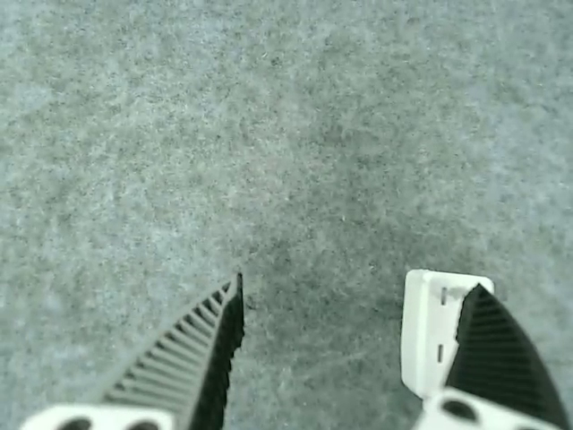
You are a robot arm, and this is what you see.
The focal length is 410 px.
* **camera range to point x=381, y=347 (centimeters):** 16.0
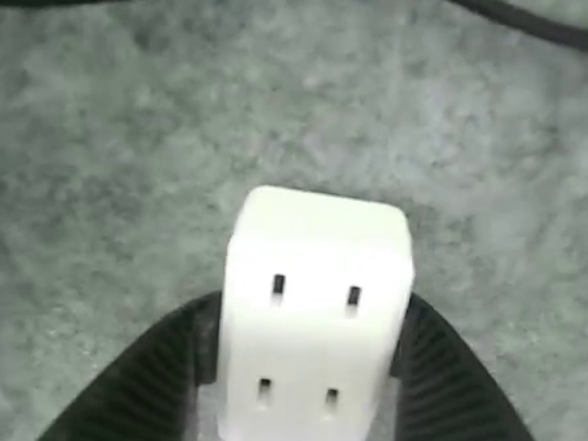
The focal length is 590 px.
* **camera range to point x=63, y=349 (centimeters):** 13.4
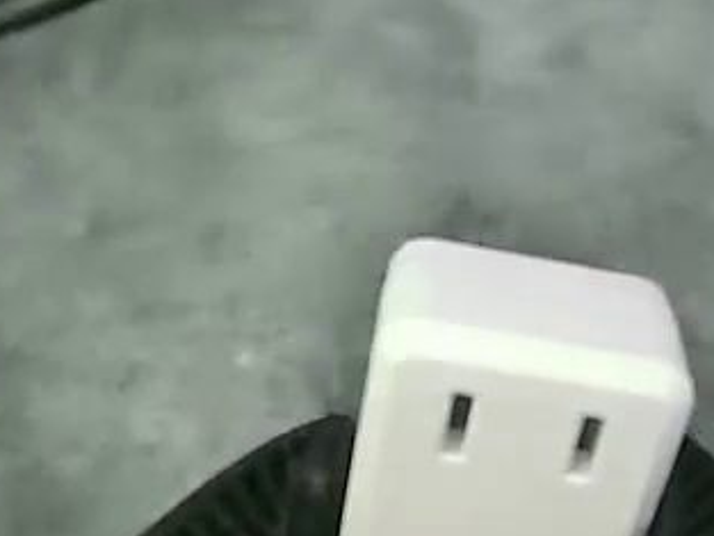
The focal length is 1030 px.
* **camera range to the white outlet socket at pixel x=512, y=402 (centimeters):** 10.2
